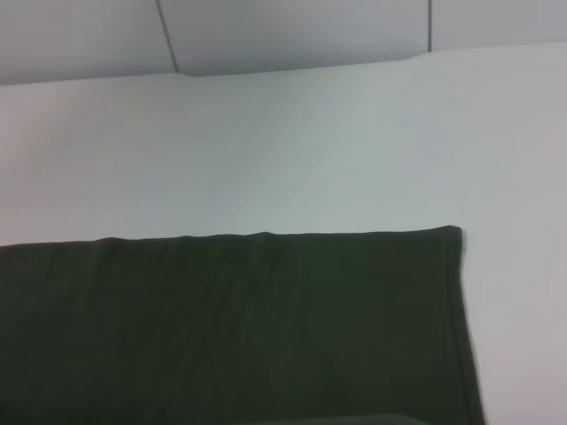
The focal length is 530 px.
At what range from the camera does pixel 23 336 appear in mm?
446

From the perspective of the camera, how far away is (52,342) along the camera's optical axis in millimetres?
434

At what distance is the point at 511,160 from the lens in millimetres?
538

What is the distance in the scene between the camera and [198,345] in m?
0.406

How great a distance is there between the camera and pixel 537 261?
1.383 ft

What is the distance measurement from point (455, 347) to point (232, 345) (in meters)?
0.159

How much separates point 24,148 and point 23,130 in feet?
0.214

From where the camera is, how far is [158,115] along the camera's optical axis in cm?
76.9

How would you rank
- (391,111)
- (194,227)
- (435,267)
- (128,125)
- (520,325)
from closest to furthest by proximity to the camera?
(520,325), (435,267), (194,227), (391,111), (128,125)

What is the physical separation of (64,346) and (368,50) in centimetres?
58.7

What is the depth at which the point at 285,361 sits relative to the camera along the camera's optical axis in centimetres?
38.2

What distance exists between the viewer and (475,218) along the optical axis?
1.559 feet

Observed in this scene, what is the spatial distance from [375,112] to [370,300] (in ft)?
1.068

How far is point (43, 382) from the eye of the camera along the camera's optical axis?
402mm

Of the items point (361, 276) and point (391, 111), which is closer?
point (361, 276)

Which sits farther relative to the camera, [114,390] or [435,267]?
[435,267]

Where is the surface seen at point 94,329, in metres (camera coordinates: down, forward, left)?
(0.093, 0.438, 0.157)

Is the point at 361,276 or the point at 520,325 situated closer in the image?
the point at 520,325

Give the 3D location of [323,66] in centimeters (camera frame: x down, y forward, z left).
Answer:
(-22.9, 82.7, -5.4)

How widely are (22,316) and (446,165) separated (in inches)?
16.60

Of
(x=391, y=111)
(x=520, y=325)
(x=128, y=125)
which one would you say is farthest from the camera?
(x=128, y=125)

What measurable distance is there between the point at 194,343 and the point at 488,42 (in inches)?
23.83

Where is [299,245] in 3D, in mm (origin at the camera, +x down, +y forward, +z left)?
(27, 483, -10)
